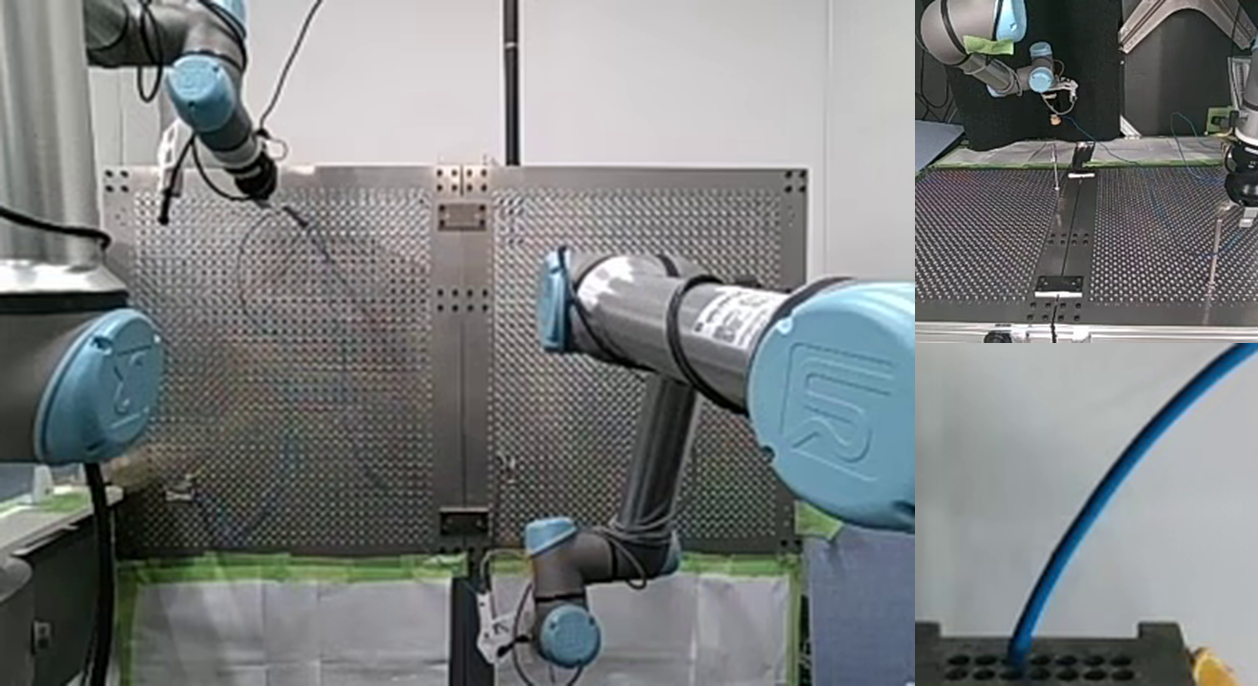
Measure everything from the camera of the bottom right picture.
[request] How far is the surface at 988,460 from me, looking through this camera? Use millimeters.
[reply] 361 millimeters
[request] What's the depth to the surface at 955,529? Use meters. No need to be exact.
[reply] 0.38 meters
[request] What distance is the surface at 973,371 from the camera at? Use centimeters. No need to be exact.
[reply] 35 centimeters
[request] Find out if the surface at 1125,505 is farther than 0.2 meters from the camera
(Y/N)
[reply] Y
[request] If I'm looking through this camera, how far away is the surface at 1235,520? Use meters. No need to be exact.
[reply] 0.33 meters
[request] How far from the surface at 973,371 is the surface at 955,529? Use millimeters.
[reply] 68 millimeters
